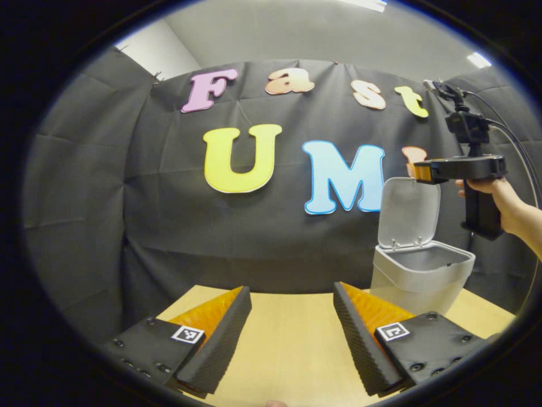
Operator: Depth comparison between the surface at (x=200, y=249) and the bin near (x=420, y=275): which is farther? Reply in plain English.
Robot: The surface at (x=200, y=249) is further away.
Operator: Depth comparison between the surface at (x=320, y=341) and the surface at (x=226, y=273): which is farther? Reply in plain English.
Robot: The surface at (x=226, y=273) is further away.
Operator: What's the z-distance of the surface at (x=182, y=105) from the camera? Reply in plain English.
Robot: It's about 29.9 inches away.
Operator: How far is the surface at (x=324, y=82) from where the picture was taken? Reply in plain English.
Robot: I'd estimate 28.0 inches.
